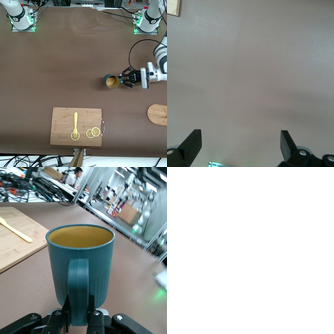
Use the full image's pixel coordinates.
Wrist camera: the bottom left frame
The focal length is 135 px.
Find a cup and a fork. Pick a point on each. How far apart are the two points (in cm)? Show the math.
Cup: at (81, 261), depth ~ 12.5 cm
Fork: at (19, 233), depth ~ 43.5 cm
Offset in the image plane ~ 22.9 cm
Depth offset = 43.5 - 12.5 = 31.0 cm
Total distance = sqrt(offset in the image plane**2 + depth offset**2) = sqrt(22.9**2 + 31.0**2) = 38.5 cm
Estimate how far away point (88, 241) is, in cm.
19.6
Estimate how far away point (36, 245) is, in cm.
44.8
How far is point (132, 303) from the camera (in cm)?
50.5
